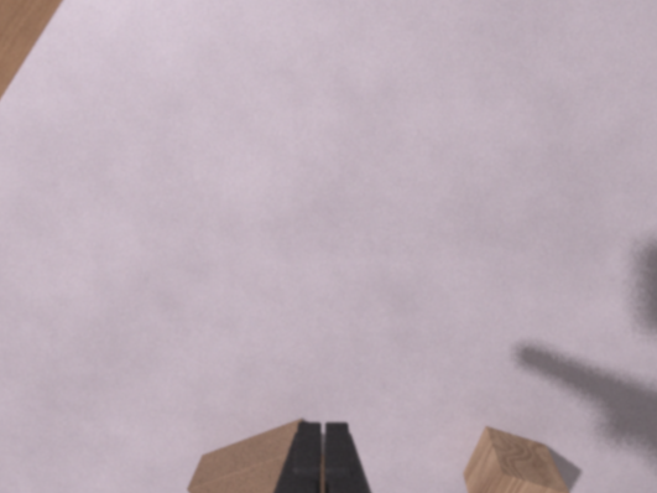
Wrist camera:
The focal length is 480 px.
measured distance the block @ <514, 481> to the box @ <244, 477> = 0.140 m
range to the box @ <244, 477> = 0.266 m
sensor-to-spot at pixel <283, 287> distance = 0.259 m
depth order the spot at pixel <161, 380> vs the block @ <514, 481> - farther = the spot at pixel <161, 380>
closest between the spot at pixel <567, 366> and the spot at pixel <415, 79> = the spot at pixel <415, 79>
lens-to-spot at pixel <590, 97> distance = 0.217 m
